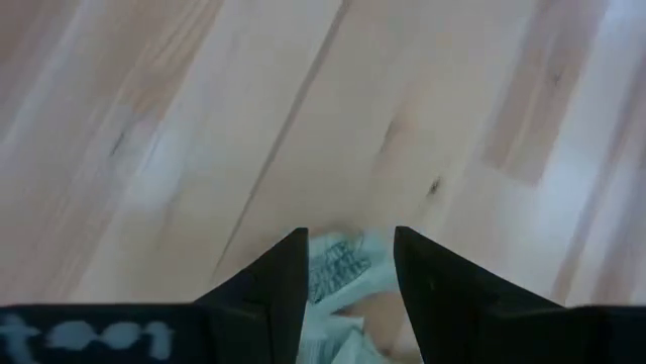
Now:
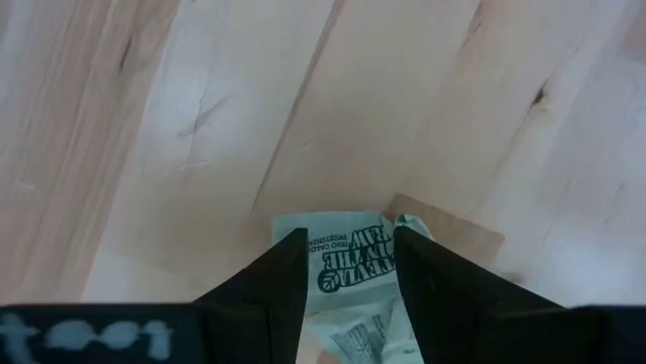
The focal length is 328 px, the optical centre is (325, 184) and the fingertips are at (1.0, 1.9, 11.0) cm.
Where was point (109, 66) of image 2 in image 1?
[102, 152]
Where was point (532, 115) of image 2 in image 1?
[429, 200]
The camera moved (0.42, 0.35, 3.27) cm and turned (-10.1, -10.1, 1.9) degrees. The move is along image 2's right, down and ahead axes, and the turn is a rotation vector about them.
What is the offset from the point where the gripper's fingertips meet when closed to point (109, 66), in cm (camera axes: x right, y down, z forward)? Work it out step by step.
Same point in image 1: (102, 152)
Lens distortion: small
Without the rotation = (102, 152) rotated by (10.1, 10.1, -1.9) degrees = (171, 104)
Disparity in x = 171 - 109 = 62 px
Pixels from centre = 171 - 325 = -154 px
Depth = (focal length · move right - pixels from centre · move ahead) / disparity = (328 · 0.42 - (-154) · 3.27) / 62 = (137.76 - (-503.58)) / 62 = 641.34 / 62 = 10.3 cm
Right of the camera = (x - centre x) · depth / focal length = (109 - 325) · 10.3 / 328 = -6.8 cm
Down from the camera = (y - centre y) · depth / focal length = (66 - 184) · 10.3 / 328 = -3.7 cm
Offset = (right, down, depth) - fingertips = (-6.8, -3.7, 10.3) - (1.0, 1.9, 11.0) = (-7.8, -5.6, -0.7) cm
Between the fingers? no
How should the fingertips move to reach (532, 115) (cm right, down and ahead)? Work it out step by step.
Same point in image 1: (429, 200)
Lens distortion: small
Without the rotation = (429, 200) rotated by (10.1, 10.1, -1.9) degrees = (498, 136)
Disparity in x = 498 - 532 = -34 px
Pixels from centre = 498 - 325 = 173 px
Depth = (focal length · move right - pixels from centre · move ahead) / disparity = (328 · 0.42 - 173 · 3.27) / (-34) = (137.76 - 565.71) / (-34) = -427.95 / (-34) = 12.6 cm
Right of the camera ≈ 8.1 cm
Down from the camera ≈ -2.7 cm
Offset = (right, down, depth) - fingertips = (8.1, -2.7, 12.6) - (1.0, 1.9, 11.0) = (7.1, -4.6, 1.6) cm
Between the fingers? no
